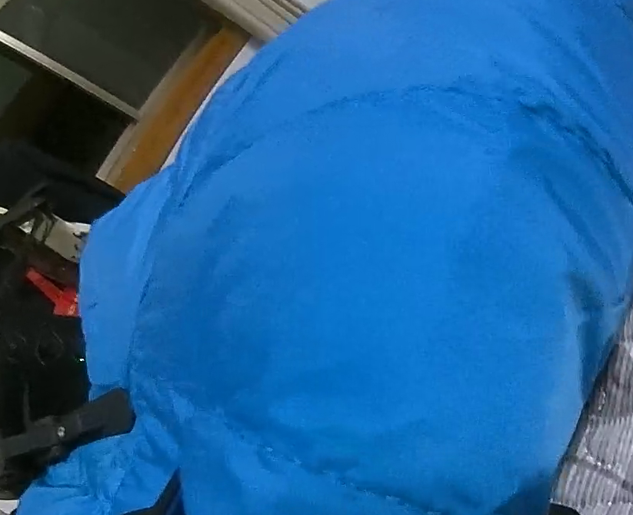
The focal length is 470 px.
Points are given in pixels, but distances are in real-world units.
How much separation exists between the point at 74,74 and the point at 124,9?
15.92 inches

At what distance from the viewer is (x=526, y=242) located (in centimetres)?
7.8

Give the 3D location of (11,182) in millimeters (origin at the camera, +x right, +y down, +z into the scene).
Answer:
(-950, -273, 1244)

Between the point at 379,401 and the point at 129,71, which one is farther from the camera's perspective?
the point at 129,71

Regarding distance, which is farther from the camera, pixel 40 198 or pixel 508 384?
pixel 40 198

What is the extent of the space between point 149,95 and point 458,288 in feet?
6.98

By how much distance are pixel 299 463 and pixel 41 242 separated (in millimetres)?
1464

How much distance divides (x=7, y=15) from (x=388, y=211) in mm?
2328

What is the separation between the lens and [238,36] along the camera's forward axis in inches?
82.53

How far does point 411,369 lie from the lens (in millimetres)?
69

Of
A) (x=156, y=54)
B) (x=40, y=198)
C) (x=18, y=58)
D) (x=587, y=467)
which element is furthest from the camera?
(x=156, y=54)

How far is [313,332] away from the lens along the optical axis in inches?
3.01

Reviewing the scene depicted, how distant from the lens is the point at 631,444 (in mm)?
91

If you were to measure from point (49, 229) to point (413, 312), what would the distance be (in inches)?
56.25

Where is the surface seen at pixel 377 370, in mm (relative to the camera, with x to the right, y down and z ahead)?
(9, 17, 70)

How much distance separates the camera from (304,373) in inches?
2.94

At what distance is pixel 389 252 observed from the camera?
0.253 feet

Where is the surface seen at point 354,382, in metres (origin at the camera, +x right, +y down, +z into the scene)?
(0.006, 0.019, 0.071)

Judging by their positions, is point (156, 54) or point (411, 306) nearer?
point (411, 306)

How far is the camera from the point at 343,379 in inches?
2.81

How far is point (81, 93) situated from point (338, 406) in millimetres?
2116

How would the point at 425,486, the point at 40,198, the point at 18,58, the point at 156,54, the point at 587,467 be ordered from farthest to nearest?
the point at 156,54 > the point at 18,58 > the point at 40,198 > the point at 587,467 > the point at 425,486

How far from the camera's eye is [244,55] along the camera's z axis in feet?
6.90
